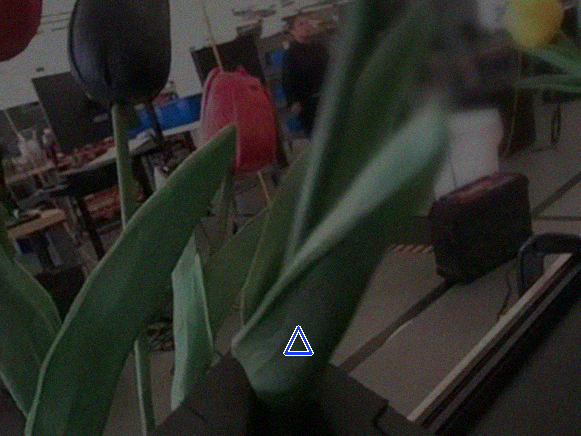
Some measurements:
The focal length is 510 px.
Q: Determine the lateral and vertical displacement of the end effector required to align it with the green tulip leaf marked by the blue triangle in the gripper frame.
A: 0.0 in to the right, 0.9 in up
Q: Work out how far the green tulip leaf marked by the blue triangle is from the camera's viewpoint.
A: 2.8 in
